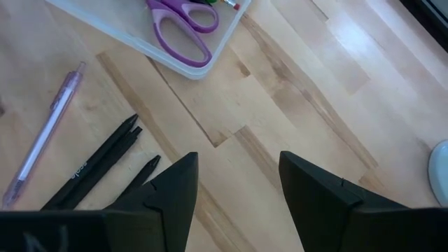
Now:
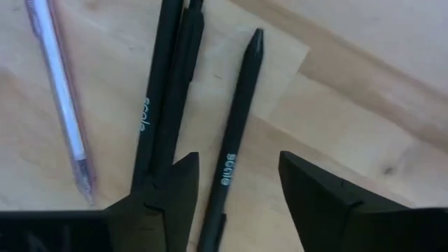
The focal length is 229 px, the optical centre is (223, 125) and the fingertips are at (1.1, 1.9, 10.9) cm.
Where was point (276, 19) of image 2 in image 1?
[169, 153]
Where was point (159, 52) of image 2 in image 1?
[107, 143]
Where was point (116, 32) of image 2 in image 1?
[92, 125]
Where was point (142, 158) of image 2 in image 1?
[59, 195]
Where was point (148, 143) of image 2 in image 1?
[69, 187]
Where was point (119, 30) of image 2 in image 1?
[94, 124]
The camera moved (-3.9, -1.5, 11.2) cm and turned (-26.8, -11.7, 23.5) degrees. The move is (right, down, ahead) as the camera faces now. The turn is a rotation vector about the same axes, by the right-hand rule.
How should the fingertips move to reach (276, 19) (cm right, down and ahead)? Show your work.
In image 1: (169, 153)
Lens distortion: small
Without the rotation = (169, 153) rotated by (26.8, 11.7, -23.5) degrees = (209, 56)
Shift in x = 209 - 276 = -67 px
Pixels from centre = 209 - 223 = -14 px
Depth = (focal length * move right - pixels from centre * move ahead) / shift = (229 * (-3.9) - (-14) * 11.2) / (-67) = (-893.1 - (-156.8)) / (-67) = -736.3 / (-67) = 11.0 cm
Right of the camera = (x - centre x) * depth / focal length = (276 - 223) * 11.0 / 229 = 2.5 cm
Down from the camera = (y - centre y) * depth / focal length = (19 - 125) * 11.0 / 229 = -5.1 cm
Offset = (right, down, depth) - fingertips = (2.5, -5.1, 11.0) - (1.1, 1.9, 10.9) = (1.4, -7.0, 0.1) cm
Would the fingertips close on that exact spot? no
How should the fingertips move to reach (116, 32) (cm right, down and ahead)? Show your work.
In image 1: (92, 125)
Lens distortion: small
Without the rotation = (92, 125) rotated by (26.8, 11.7, -23.5) degrees = (131, 62)
Shift in y = 62 - 32 = 30 px
Pixels from centre = 62 - 125 = -63 px
Depth = (focal length * move down - pixels from centre * move ahead) / shift = (229 * (-1.5) - (-63) * 11.2) / 30 = (-343.5 - (-705.6)) / 30 = 362.1 / 30 = 12.1 cm
Right of the camera = (x - centre x) * depth / focal length = (116 - 223) * 12.1 / 229 = -5.7 cm
Down from the camera = (y - centre y) * depth / focal length = (32 - 125) * 12.1 / 229 = -4.9 cm
Offset = (right, down, depth) - fingertips = (-5.7, -4.9, 12.1) - (1.1, 1.9, 10.9) = (-6.8, -6.8, 1.2) cm
Would the fingertips close on that exact spot? no
